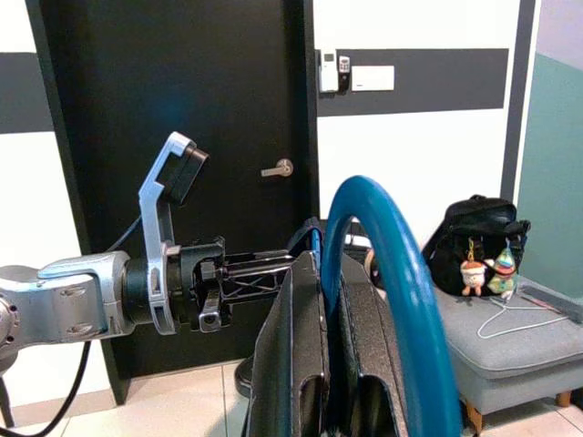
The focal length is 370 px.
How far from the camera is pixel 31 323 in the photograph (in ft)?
0.79

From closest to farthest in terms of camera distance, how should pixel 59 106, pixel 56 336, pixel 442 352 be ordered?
1. pixel 442 352
2. pixel 56 336
3. pixel 59 106

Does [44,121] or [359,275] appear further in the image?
[44,121]

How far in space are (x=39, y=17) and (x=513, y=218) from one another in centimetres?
148.2

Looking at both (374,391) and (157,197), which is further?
(157,197)

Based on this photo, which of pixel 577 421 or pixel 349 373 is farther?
pixel 577 421

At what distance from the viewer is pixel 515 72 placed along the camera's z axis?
1.29 metres

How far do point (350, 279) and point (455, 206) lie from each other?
1.23 metres

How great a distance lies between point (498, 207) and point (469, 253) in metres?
0.18

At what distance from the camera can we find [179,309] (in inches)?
9.98

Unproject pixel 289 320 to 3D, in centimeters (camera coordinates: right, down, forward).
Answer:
(0.0, 2.2, 7.3)

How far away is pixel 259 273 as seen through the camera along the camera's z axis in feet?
0.85

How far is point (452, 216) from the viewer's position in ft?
3.85

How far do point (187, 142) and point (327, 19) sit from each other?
109.9cm

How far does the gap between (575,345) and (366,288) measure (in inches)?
48.32

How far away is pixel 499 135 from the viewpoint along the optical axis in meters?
1.33

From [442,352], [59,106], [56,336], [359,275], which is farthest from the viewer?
[59,106]

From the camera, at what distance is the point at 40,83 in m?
1.06

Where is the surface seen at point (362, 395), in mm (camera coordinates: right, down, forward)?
(13, 32, 63)

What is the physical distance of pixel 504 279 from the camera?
1105 millimetres

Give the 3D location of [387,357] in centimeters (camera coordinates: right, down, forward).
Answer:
(1.8, 2.7, 6.6)

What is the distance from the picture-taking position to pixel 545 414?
112.0 centimetres

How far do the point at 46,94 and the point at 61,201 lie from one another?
31.8cm
